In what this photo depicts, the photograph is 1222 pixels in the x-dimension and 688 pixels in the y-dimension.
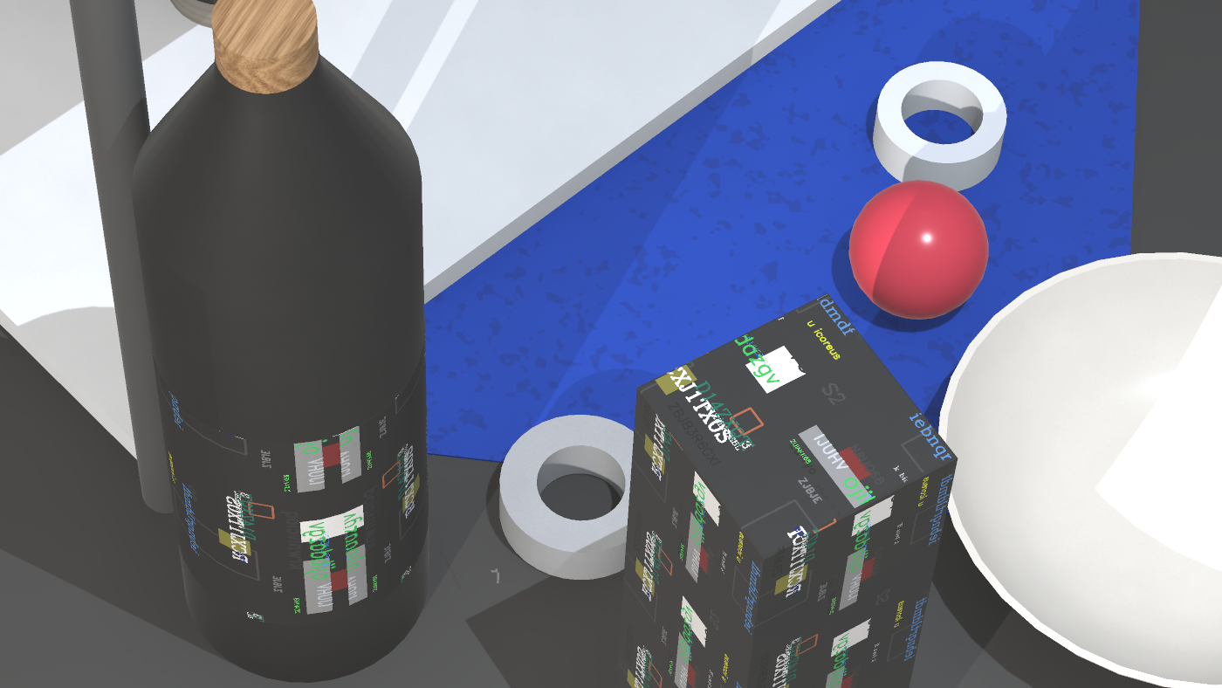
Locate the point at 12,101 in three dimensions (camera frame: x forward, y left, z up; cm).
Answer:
(135.0, 23.2, 9.4)

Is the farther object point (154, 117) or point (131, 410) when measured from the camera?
point (154, 117)

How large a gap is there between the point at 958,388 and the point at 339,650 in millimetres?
242

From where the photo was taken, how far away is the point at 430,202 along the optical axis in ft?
4.361

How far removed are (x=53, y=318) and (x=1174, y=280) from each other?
417mm

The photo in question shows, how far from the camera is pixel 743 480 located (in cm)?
103.1

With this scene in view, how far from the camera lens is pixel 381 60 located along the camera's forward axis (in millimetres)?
1368

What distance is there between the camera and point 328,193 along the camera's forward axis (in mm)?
1023

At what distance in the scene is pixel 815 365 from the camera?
105.5cm

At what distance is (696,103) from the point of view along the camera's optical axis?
1.374 meters

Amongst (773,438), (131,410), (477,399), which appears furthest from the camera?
(477,399)

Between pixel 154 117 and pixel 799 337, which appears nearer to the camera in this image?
pixel 799 337

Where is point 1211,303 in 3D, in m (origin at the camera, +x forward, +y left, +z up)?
(1.295, -0.223, 0.015)

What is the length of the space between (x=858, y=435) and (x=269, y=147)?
0.195 metres

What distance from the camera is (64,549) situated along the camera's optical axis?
125.2 centimetres

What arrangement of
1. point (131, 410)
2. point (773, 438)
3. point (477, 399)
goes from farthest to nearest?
point (477, 399), point (131, 410), point (773, 438)

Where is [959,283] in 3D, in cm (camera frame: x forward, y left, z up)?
(128.9, -12.9, 2.2)

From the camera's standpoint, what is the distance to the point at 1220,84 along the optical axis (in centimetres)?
139.2

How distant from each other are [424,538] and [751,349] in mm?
199

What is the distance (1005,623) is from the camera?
1248mm

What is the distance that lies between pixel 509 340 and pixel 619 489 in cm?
7.9

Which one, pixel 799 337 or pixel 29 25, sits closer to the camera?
pixel 799 337

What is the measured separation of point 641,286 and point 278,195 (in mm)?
327
